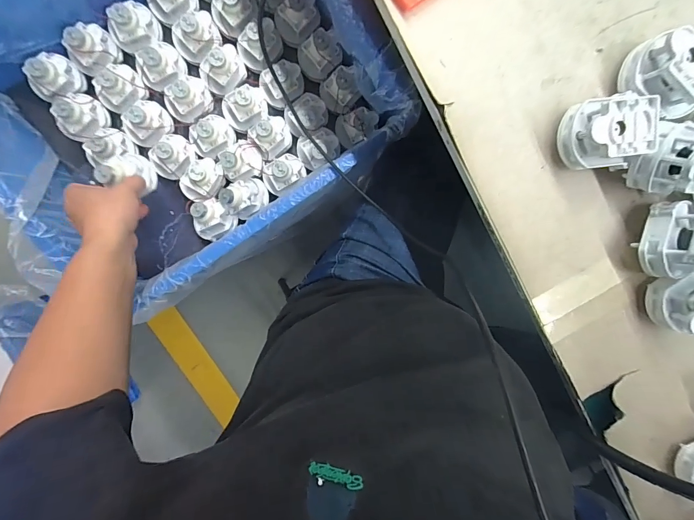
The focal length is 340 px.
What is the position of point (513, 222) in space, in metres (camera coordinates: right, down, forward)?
(0.158, -0.036, 0.326)

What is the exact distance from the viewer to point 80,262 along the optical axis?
0.350 m

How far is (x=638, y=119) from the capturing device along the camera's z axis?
270mm

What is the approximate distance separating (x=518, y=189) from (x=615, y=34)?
0.153 metres

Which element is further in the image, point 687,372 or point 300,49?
point 300,49

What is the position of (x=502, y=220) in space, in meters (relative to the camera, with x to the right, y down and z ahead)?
(0.147, -0.038, 0.325)

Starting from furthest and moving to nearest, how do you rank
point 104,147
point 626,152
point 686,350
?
point 104,147
point 686,350
point 626,152

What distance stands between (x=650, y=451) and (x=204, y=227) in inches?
24.94

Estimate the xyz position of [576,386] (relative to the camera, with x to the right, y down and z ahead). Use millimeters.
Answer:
(239, 132, 360)

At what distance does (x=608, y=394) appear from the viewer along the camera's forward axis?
360mm

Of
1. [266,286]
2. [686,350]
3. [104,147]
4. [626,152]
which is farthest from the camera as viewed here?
[266,286]

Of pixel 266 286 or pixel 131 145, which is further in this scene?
pixel 266 286

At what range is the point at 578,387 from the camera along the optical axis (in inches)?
14.16

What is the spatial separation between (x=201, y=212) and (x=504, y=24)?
0.445 meters

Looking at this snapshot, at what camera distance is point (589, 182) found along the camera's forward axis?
325 mm

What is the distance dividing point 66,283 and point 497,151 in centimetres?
43.5

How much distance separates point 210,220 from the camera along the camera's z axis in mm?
539

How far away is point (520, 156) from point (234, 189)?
0.401 meters

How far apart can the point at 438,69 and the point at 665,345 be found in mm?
358

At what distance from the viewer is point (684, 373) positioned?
0.365 meters

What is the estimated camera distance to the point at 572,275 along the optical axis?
1.116 feet

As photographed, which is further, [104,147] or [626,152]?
[104,147]

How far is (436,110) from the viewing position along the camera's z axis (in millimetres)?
308
